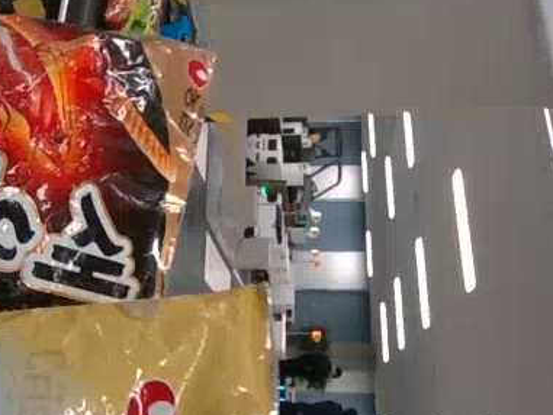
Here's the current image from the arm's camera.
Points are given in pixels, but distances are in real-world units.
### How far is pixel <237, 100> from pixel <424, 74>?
72.0 centimetres.

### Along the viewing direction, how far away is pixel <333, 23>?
186.9 centimetres.

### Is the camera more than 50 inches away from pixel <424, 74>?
Yes.

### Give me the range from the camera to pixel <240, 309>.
19.0 centimetres.

